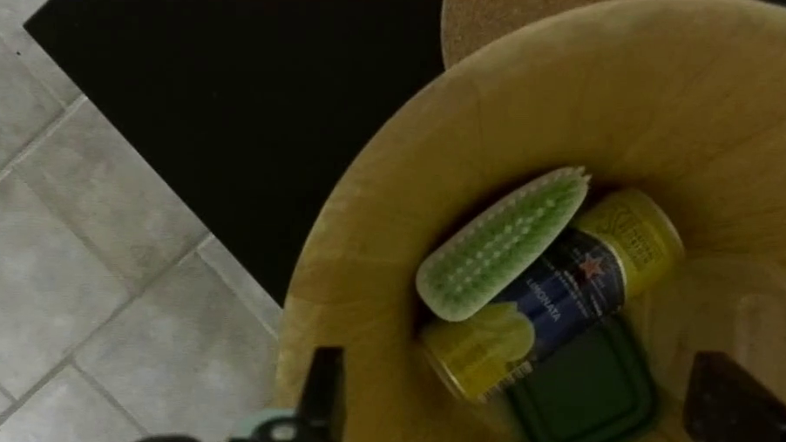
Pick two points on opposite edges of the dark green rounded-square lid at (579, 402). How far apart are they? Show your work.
Actual span: about 8.9 cm
Endpoints: (522, 436), (646, 363)
Span in the image = sqrt((646 - 522)^2 + (436 - 363)^2) = 144 px
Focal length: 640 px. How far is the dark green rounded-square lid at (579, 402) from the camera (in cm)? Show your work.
Depth = focal length * actual span / span in the image = 640 * 8.9 / 144 = 39.6 cm
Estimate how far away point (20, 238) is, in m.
1.19
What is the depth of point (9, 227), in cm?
118.5
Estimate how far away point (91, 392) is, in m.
1.25
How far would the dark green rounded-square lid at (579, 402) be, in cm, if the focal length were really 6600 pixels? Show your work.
Depth = focal length * actual span / span in the image = 6600 * 8.9 / 144 = 407.9 cm
